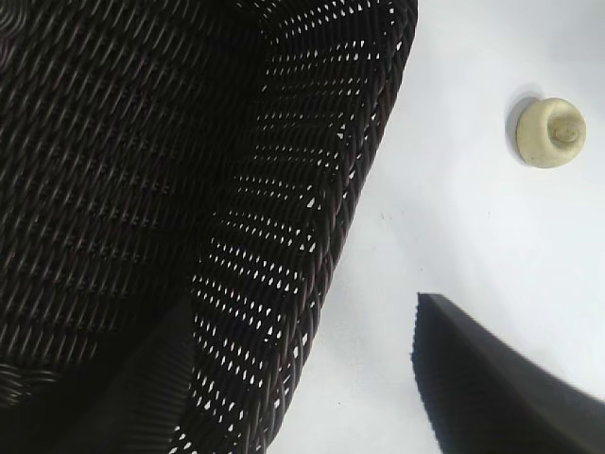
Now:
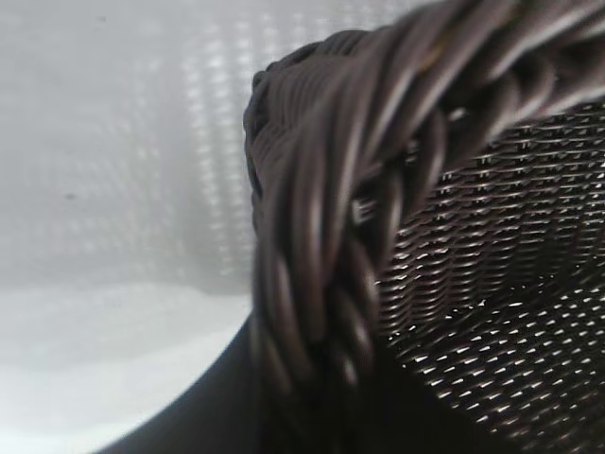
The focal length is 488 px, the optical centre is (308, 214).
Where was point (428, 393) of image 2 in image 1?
on the gripper
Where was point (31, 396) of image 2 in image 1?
out of view
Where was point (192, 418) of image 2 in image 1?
on the gripper
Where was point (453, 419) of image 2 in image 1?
on the gripper
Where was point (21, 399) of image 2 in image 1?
out of view
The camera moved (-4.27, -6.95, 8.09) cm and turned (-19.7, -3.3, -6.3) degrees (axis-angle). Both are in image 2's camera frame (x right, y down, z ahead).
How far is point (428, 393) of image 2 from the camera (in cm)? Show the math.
In image 1: it moves with the camera, so can't triangulate
Depth ≈ 7.8 cm
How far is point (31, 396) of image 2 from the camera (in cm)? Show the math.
In image 1: out of view, so can't triangulate
Depth ≈ 19.3 cm
